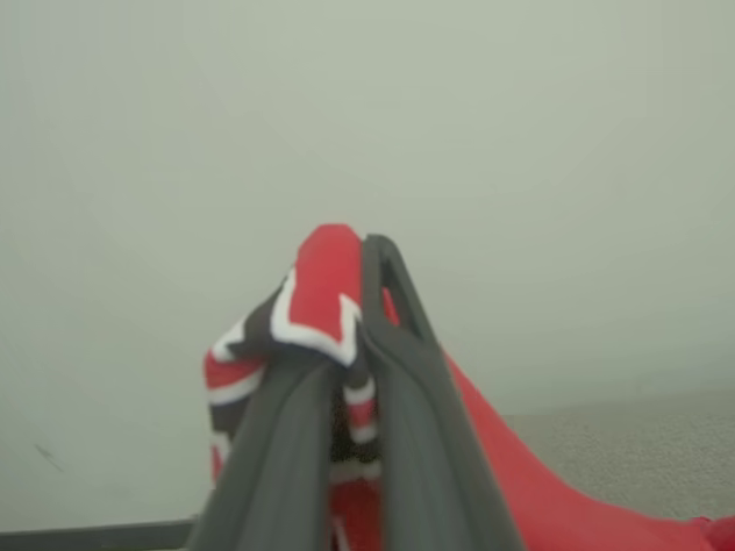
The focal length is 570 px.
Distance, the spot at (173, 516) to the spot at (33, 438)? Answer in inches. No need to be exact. 10 inches
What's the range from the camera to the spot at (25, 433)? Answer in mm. 832 millimeters
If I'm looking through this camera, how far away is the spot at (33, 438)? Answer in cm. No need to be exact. 84 centimeters
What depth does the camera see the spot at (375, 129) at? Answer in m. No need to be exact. 0.71 meters
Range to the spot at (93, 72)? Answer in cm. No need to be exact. 68 centimeters
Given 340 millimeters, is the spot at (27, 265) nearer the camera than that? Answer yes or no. No
